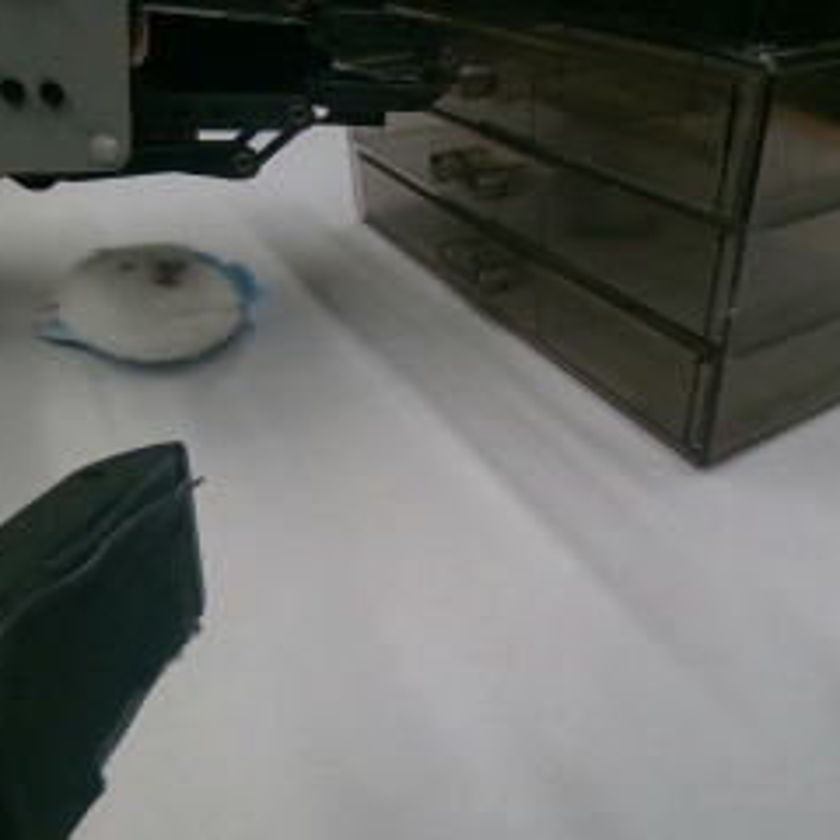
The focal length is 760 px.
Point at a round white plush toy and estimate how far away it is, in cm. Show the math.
Location: (152, 302)
Opposite edges: (67, 280), (239, 325)
Size in the image = sqrt((239 - 67)^2 + (325 - 280)^2) = 178 px
Physical size ≈ 5.9 cm
Distance from the camera = focal length * physical size / size in the image = 760 * 5.9 / 178 = 25.2 cm
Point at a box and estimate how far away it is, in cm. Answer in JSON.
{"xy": [712, 201], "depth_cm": 17.5}
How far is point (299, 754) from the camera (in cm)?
14.6
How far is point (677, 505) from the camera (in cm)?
20.0
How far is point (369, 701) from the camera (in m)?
0.155
